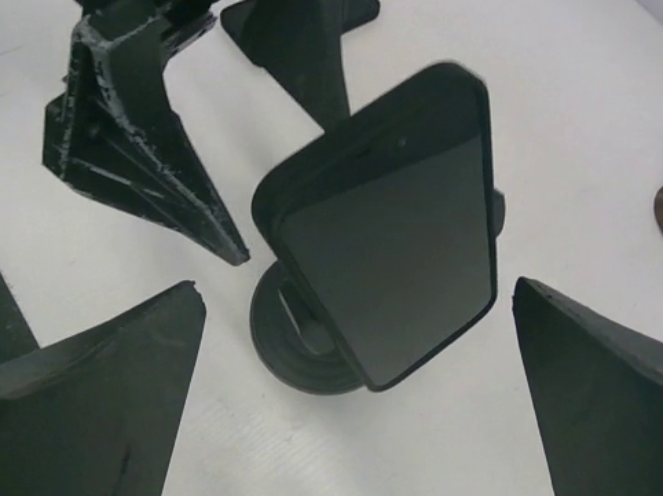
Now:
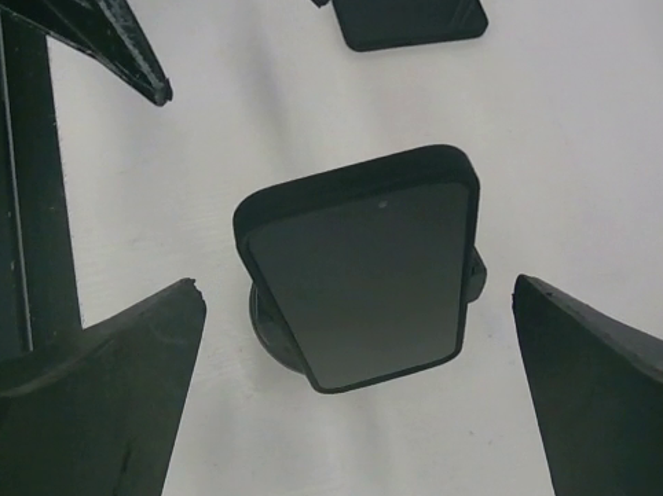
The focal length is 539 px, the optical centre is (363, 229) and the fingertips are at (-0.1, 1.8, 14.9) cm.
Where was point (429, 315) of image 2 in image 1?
[463, 261]
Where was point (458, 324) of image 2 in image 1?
[490, 264]
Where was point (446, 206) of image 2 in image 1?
[460, 123]
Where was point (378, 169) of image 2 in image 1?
[384, 102]
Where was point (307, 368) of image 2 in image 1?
[356, 363]
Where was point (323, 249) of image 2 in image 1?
[355, 212]
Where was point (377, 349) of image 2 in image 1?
[420, 318]
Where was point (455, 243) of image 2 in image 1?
[474, 163]
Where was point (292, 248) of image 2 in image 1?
[324, 219]
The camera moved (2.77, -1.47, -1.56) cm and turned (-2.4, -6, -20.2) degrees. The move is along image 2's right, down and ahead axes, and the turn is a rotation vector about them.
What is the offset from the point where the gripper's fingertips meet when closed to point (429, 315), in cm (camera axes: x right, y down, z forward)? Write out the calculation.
Match in image 1: (463, 261)
Lens distortion: small
Corrected for the turn = (463, 261) rotated by (2.4, 6, 20.2) degrees = (507, 283)
Shift in x = 507 - 429 = 78 px
Pixels from centre = 507 - 363 = 144 px
Depth = (focal length * move right - pixels from centre * move ahead) / shift = (539 * 2.77 - 144 * (-1.56)) / 78 = (1493.03 - (-224.64)) / 78 = 1717.67 / 78 = 22.0 cm
Right of the camera = (x - centre x) * depth / focal length = (429 - 363) * 22.0 / 539 = 2.7 cm
Down from the camera = (y - centre y) * depth / focal length = (315 - 229) * 22.0 / 539 = 3.5 cm
Offset = (right, down, depth) - fingertips = (2.7, 3.5, 22.0) - (-0.1, 1.8, 14.9) = (2.8, 1.7, 7.1) cm
Would the fingertips close on that exact spot? no
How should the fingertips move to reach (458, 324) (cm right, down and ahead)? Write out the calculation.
Match in image 1: (490, 264)
Lens distortion: small
Corrected for the turn = (490, 264) rotated by (2.4, 6, 20.2) degrees = (533, 295)
Shift in x = 533 - 458 = 75 px
Pixels from centre = 533 - 363 = 170 px
Depth = (focal length * move right - pixels from centre * move ahead) / shift = (539 * 2.77 - 170 * (-1.56)) / 75 = (1493.03 - (-265.2)) / 75 = 1758.23 / 75 = 23.4 cm
Right of the camera = (x - centre x) * depth / focal length = (458 - 363) * 23.4 / 539 = 4.1 cm
Down from the camera = (y - centre y) * depth / focal length = (324 - 229) * 23.4 / 539 = 4.1 cm
Offset = (right, down, depth) - fingertips = (4.1, 4.1, 23.4) - (-0.1, 1.8, 14.9) = (4.2, 2.3, 8.5) cm
Would the fingertips close on that exact spot? no
